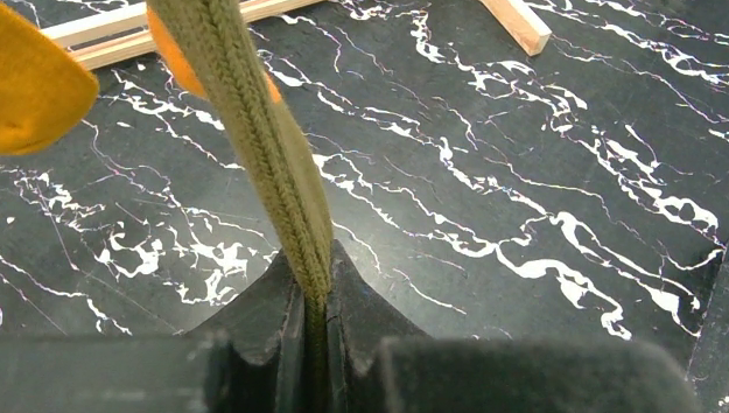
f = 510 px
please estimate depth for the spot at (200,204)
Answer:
Close to 13.6 inches.
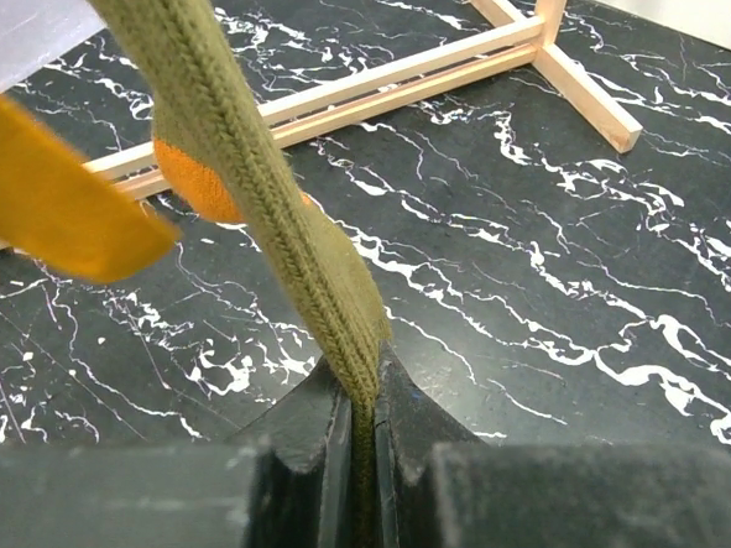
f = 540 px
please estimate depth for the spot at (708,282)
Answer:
Close to 14.8 inches.
